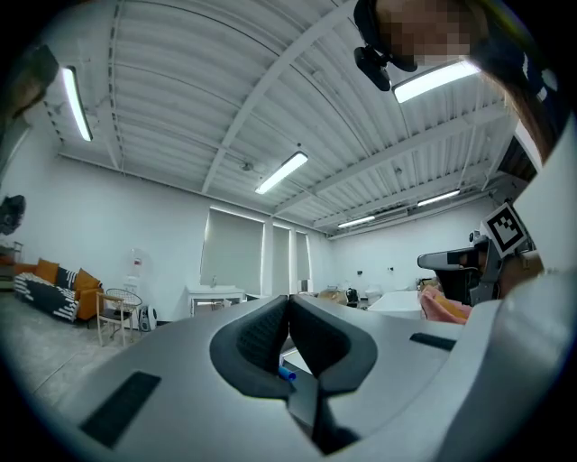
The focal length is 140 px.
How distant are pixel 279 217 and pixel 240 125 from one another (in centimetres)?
309.3

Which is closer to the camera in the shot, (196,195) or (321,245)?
(196,195)

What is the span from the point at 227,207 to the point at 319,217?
125.82 inches

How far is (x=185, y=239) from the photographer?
8.669 ft

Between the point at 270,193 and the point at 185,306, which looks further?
the point at 270,193

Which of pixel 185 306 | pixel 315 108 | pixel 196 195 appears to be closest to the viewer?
pixel 315 108

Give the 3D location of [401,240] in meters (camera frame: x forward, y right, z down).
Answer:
(4.202, 4.212, 0.450)

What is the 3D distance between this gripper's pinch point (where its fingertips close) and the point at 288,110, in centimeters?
211.6

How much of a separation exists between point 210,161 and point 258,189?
1089 mm

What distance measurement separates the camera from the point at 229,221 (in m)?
3.544

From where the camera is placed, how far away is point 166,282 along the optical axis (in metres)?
2.141

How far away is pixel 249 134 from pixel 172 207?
2359 mm

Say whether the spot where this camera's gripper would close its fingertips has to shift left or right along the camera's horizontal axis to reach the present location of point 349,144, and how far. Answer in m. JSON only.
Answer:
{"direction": "right", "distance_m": 1.030}

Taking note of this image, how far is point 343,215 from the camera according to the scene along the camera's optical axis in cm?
447.2

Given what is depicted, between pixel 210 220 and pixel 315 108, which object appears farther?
pixel 210 220

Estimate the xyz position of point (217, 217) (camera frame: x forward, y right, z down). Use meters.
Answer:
(3.345, -1.833, -0.297)

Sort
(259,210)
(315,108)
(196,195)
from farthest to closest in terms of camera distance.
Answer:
(259,210) → (196,195) → (315,108)

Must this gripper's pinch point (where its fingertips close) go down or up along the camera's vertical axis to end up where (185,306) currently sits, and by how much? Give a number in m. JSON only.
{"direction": "down", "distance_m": 1.603}

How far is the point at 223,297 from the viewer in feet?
7.695

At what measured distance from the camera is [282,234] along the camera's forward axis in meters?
4.816

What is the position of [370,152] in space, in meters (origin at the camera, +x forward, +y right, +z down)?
(2.073, 1.490, -1.385)

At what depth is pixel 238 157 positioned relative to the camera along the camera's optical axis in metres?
2.259

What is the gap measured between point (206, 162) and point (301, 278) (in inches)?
180.91

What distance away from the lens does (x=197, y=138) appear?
169.9 centimetres

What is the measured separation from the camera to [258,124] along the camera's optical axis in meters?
1.666

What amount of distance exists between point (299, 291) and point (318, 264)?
1415mm

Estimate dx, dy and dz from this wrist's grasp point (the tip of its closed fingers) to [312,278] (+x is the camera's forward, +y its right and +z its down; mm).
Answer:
(5009, 952, 1905)
